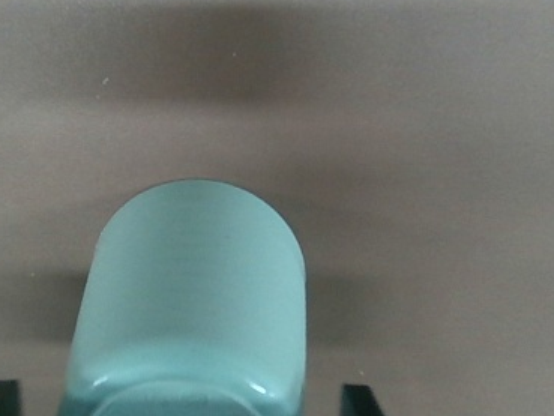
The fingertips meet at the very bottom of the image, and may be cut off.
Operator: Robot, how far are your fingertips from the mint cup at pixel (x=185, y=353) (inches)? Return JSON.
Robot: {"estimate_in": 1.8}
